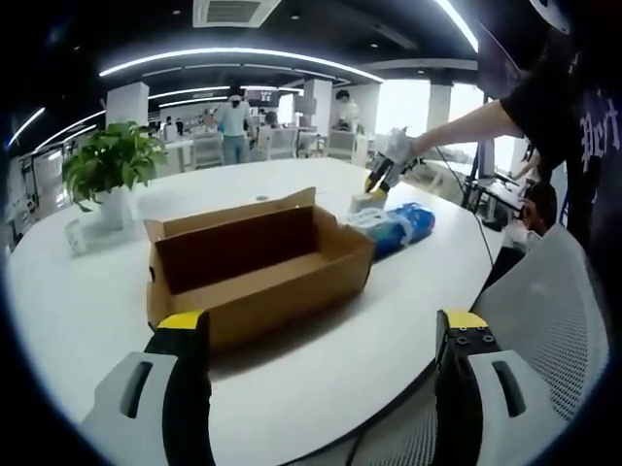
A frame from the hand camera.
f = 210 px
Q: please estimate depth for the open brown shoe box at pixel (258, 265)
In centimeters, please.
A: 34.4 cm
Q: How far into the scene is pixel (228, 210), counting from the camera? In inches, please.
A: 17.2 in
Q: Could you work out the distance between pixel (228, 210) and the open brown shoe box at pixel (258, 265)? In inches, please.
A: 6.7 in
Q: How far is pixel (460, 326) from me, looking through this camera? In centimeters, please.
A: 7.6 cm
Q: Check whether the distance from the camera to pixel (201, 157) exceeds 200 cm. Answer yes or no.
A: yes
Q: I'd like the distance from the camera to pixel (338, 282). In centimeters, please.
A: 25.9 cm
